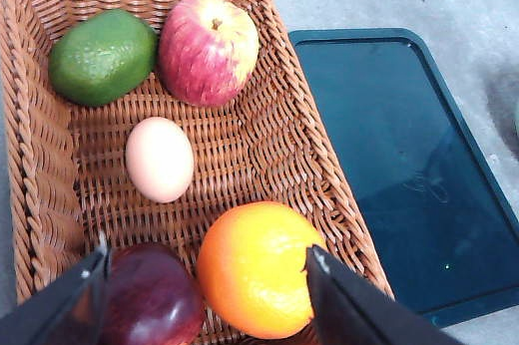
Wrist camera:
Real-world size check: the red-yellow apple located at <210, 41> or the egg, which is smaller?
Answer:
the egg
with the green avocado as reference, is the brown woven wicker basket located at <262, 147> up or down in the image
Answer:
down
Answer right or left: where is the egg relative to the brown woven wicker basket located at <262, 147> in the photo?
Answer:
left
